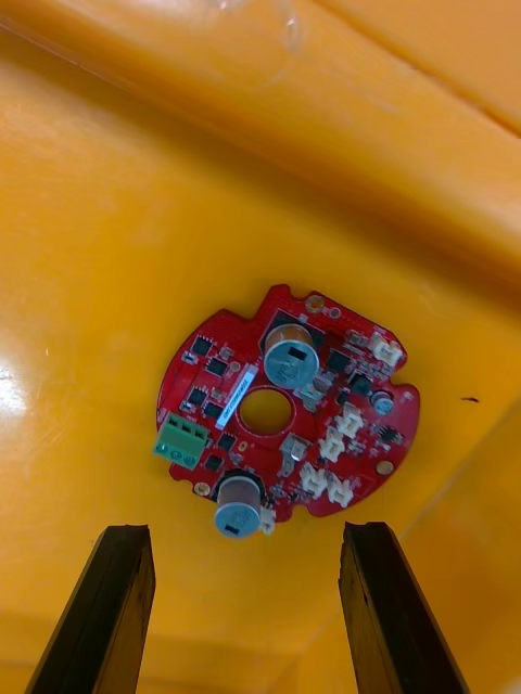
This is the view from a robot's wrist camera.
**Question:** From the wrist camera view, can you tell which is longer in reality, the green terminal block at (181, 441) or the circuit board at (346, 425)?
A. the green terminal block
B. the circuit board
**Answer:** B. the circuit board

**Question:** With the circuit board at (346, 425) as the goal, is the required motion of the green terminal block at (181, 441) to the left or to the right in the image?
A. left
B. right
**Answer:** B. right

